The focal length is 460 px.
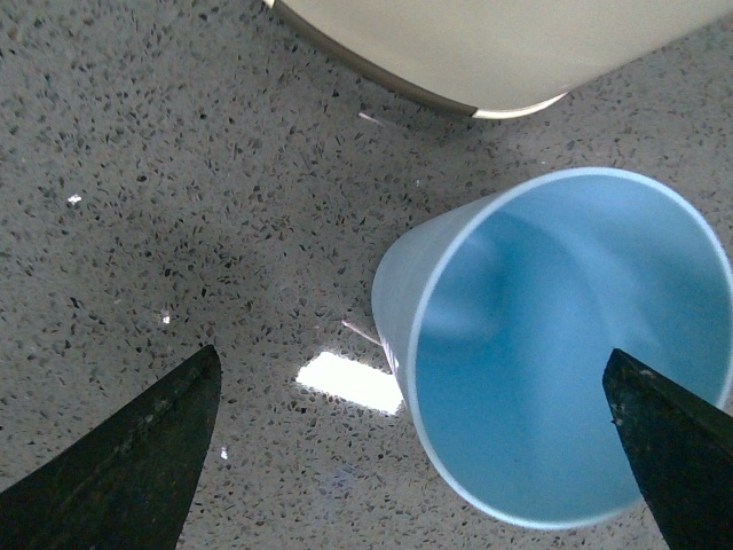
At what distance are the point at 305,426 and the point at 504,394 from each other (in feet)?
0.238

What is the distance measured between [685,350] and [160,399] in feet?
0.383

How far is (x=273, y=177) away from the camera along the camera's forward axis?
157 millimetres

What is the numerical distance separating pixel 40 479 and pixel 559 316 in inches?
5.40

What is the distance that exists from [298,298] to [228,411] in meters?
0.047

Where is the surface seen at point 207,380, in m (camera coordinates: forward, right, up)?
(0.094, -0.033, -0.020)

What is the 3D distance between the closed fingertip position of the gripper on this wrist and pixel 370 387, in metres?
0.073

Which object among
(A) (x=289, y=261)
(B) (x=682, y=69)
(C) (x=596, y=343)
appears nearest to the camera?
(C) (x=596, y=343)

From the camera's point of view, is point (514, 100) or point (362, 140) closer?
point (514, 100)

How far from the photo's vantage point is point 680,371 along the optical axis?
10.9 cm

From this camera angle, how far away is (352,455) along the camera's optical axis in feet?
0.568

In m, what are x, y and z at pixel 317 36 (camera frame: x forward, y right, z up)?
(0.136, -0.014, 0.073)

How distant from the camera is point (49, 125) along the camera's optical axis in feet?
0.462

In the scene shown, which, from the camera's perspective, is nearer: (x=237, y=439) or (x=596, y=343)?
(x=596, y=343)

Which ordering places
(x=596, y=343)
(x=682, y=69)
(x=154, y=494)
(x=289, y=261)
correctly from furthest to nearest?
(x=682, y=69) > (x=289, y=261) > (x=596, y=343) > (x=154, y=494)

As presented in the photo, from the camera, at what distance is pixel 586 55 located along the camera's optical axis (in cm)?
10.7

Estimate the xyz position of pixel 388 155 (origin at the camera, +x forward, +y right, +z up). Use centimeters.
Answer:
(16.5, 0.8, 4.6)

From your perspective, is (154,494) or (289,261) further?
(289,261)

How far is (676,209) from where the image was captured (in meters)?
0.095

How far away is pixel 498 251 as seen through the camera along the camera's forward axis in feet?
0.559

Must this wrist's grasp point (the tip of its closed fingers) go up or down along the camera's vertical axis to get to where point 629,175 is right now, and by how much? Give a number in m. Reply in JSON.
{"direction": "up", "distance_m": 0.042}

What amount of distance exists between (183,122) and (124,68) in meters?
0.024

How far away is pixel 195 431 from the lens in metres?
0.089

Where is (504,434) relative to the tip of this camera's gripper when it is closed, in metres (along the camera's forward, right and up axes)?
(0.021, 0.028, -0.020)

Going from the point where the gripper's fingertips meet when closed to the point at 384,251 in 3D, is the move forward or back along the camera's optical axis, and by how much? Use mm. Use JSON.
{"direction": "forward", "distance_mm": 66}

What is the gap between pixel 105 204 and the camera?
5.76 inches
